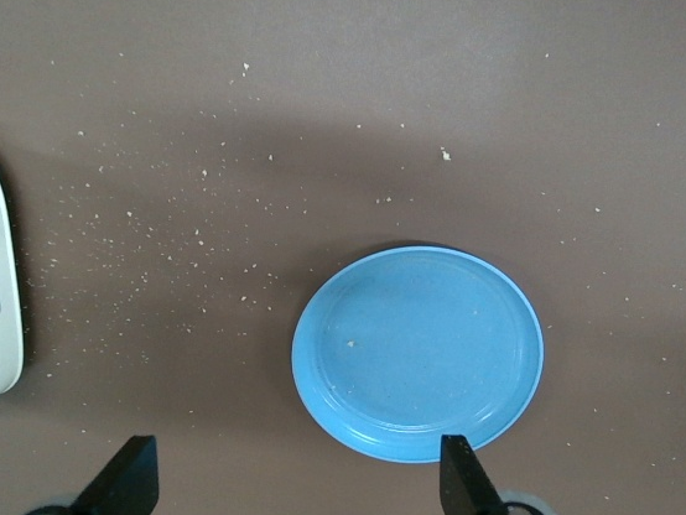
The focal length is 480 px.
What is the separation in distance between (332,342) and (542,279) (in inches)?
6.91

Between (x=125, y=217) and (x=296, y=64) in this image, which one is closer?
(x=296, y=64)

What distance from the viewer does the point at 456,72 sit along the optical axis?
333 mm

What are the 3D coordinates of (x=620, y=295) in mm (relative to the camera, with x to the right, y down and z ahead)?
(221, 30, 385)

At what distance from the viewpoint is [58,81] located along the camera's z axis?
33.8 centimetres

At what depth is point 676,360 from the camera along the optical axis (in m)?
0.404

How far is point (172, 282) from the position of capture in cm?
38.9

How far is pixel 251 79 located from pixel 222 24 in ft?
0.132

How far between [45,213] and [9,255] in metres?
0.041

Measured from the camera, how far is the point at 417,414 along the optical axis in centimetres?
41.9

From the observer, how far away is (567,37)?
12.77 inches

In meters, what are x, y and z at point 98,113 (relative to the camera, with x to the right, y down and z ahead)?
(-0.179, -0.105, 0.345)

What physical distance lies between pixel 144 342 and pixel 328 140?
0.234 metres

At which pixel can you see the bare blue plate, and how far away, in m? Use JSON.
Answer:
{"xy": [417, 354], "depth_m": 0.400}

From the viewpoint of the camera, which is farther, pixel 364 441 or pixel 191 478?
pixel 191 478

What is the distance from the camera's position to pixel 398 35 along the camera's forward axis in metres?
0.325

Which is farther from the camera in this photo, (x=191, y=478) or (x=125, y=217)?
(x=191, y=478)

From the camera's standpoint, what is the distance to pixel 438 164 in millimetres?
353
